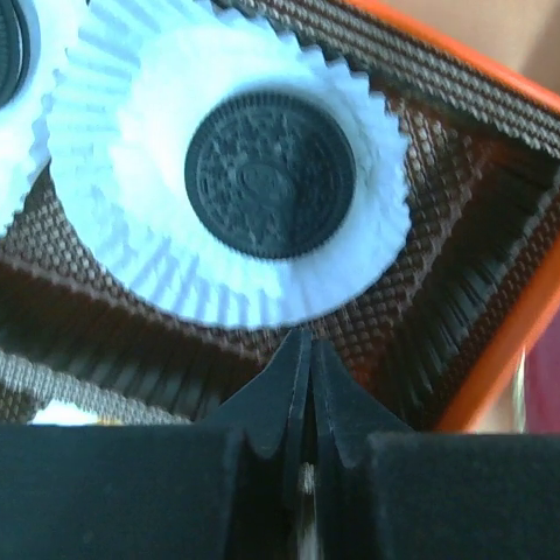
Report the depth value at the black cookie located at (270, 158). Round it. 14 cm
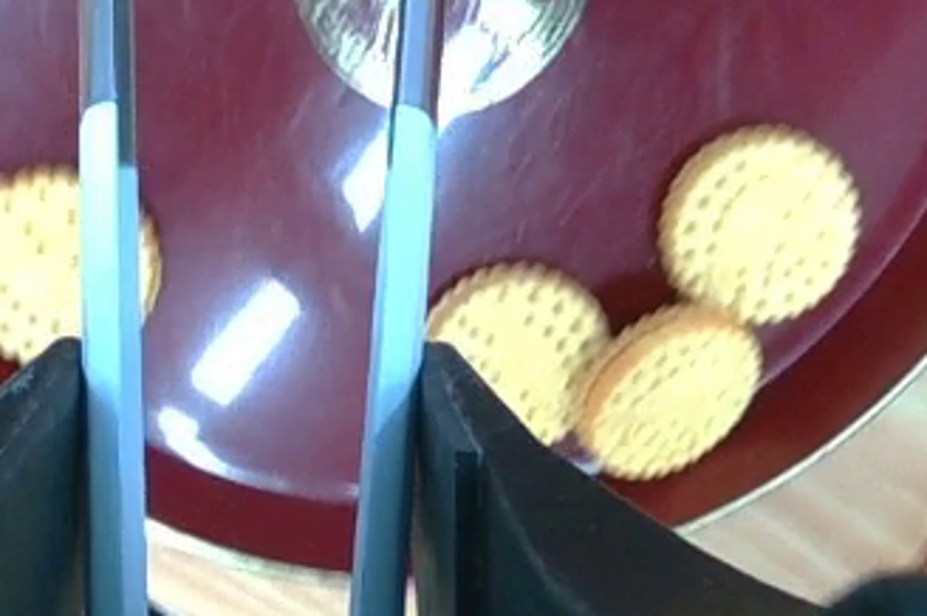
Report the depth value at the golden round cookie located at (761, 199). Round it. 29 cm
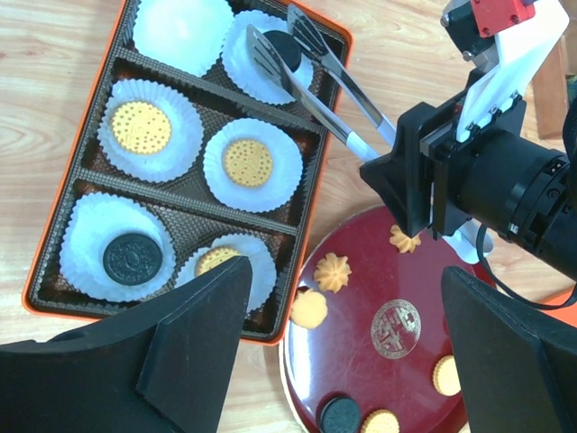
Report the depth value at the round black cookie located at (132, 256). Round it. 33 cm
